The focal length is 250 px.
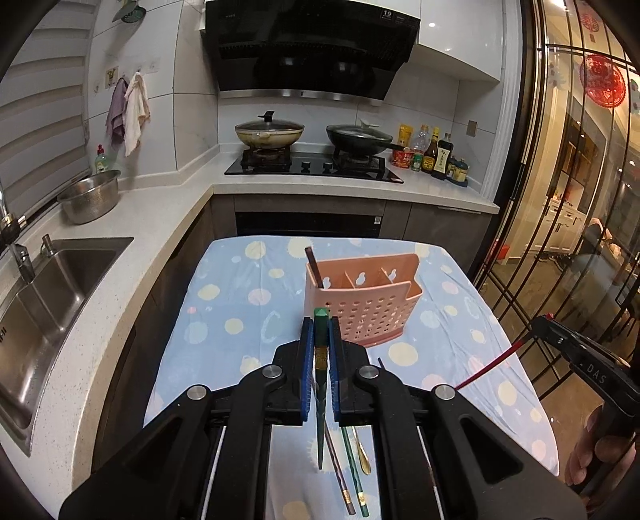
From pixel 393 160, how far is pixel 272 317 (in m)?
1.188

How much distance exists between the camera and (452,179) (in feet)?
3.964

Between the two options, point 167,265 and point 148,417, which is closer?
point 148,417

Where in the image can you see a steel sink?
(52, 296)

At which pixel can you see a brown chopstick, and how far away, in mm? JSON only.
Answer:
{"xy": [337, 465], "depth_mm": 235}

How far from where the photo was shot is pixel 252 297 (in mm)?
465

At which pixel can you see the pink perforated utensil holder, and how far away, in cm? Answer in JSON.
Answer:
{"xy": [372, 316], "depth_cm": 35.3}

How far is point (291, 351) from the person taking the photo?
95mm

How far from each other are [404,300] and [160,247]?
20.04 inches

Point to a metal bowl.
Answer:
[90, 196]

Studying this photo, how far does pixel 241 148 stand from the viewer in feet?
4.180

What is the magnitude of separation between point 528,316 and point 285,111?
5.503 feet

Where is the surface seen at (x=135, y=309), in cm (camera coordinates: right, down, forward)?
(-34.1, 9.2, 35.4)

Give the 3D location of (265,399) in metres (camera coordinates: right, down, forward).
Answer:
(-0.017, 0.043, 0.066)

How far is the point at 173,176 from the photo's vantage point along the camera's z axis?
2.517ft

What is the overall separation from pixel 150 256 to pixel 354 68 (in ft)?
3.935

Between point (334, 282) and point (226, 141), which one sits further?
point (226, 141)

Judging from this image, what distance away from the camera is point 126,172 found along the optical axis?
71.5cm

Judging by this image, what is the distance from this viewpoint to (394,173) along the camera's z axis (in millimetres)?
1162

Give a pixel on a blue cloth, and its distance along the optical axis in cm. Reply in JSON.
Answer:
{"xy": [240, 312], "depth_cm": 43.0}

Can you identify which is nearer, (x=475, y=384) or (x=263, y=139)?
(x=475, y=384)

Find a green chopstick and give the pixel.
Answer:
(320,352)

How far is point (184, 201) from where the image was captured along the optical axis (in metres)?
0.674
